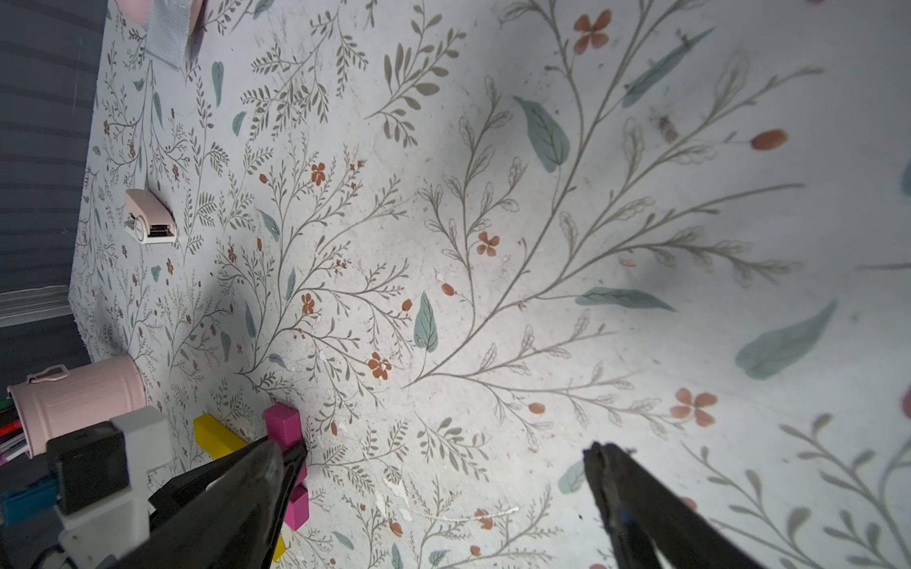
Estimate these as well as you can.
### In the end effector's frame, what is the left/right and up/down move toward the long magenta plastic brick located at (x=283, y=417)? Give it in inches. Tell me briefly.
You'd move 5.3 inches left and 4.9 inches down.

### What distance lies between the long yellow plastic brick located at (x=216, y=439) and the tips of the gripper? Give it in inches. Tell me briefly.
14.1 inches, roughly.

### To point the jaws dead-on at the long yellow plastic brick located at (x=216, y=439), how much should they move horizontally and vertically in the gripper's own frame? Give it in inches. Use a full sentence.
It's 9.5 inches left and 8.0 inches down in the gripper's frame.

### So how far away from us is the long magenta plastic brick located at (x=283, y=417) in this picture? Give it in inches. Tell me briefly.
10.4 inches, roughly.

